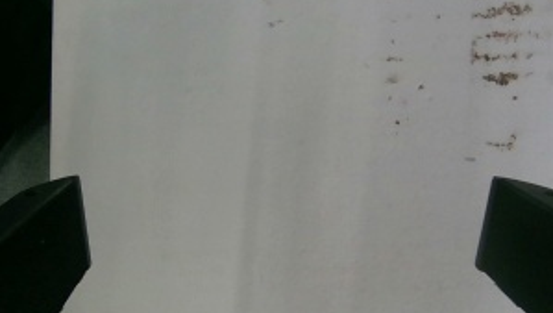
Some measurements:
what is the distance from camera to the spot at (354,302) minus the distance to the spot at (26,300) by 5.9 inches
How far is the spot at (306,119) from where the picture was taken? Close to 8.4 inches.
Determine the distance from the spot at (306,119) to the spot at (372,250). I'd say 3.0 inches.
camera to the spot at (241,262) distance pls Estimated at 8.4 inches.
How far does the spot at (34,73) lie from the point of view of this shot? I'd say 11.3 inches.
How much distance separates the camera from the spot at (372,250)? It's about 8.4 inches away.
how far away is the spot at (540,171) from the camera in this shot That's 8.5 inches.
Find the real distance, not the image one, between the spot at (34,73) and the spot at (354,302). ~10.7 inches
